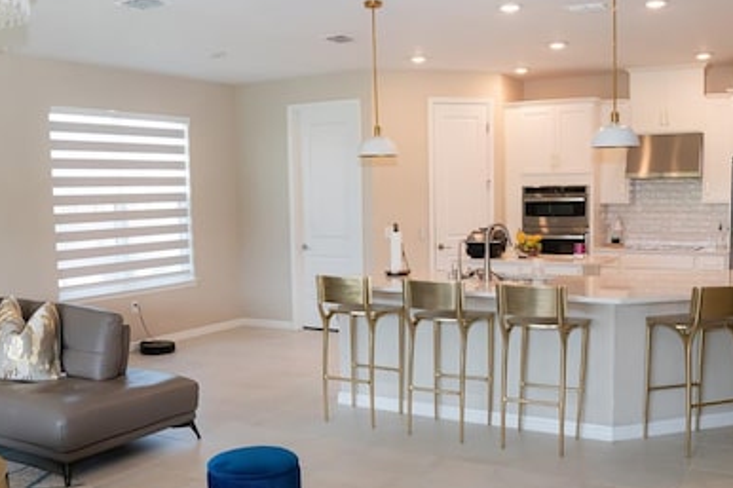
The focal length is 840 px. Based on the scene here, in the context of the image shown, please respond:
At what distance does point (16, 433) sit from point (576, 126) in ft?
20.8

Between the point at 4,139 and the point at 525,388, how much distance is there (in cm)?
469

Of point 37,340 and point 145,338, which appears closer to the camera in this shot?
point 37,340

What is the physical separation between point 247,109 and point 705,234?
5.08 metres

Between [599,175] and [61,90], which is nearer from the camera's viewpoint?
[61,90]

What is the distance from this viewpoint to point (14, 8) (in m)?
3.46

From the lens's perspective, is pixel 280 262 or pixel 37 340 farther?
pixel 280 262

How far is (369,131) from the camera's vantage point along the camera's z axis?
861 centimetres

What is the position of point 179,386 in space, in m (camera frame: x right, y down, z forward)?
(-1.17, 0.89, 5.22)

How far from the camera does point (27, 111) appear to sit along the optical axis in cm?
722

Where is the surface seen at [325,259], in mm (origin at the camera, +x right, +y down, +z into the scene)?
(-440, 169, 9105)

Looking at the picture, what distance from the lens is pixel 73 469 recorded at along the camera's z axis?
15.5 feet

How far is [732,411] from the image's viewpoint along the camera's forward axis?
212 inches

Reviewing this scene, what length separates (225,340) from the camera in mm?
8783

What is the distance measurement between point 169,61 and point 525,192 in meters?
3.95

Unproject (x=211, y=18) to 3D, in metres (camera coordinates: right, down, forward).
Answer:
(-1.05, -1.53, 5.86)

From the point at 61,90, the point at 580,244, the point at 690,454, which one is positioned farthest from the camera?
the point at 580,244

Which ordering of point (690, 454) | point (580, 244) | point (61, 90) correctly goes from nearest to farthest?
point (690, 454), point (61, 90), point (580, 244)

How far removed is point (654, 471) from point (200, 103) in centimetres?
623

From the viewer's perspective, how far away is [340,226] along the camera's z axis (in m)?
8.96

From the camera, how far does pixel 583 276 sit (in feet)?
20.2

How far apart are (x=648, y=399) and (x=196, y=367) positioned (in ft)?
13.3

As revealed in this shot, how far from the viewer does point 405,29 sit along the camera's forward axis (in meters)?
6.40
